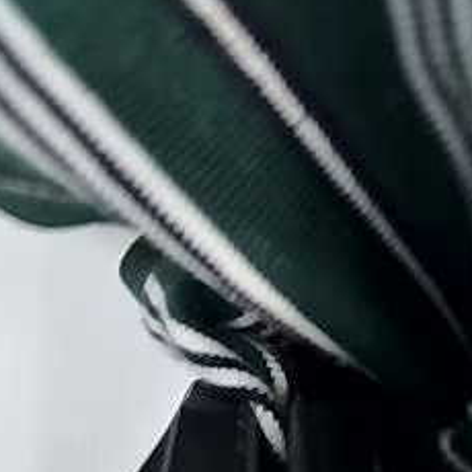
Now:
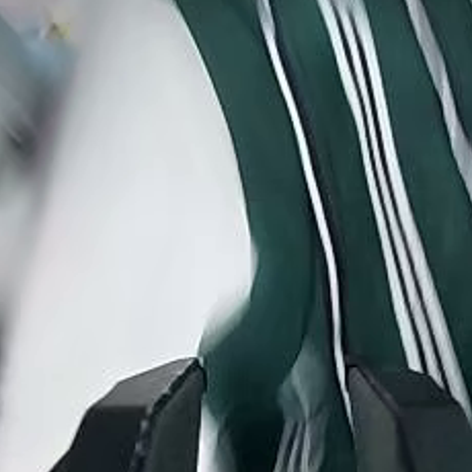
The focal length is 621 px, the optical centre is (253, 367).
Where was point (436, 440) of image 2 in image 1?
on the gripper
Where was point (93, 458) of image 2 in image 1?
on the gripper
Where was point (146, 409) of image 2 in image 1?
on the gripper
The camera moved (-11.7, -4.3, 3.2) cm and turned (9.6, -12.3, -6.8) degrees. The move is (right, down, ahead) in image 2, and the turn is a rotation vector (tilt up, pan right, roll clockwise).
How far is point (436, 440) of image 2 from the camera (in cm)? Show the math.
Match in image 1: it moves with the camera, so can't triangulate
Depth by eye ≈ 6.9 cm
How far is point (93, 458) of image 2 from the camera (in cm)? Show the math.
Match in image 1: it moves with the camera, so can't triangulate
Depth by eye ≈ 6.7 cm
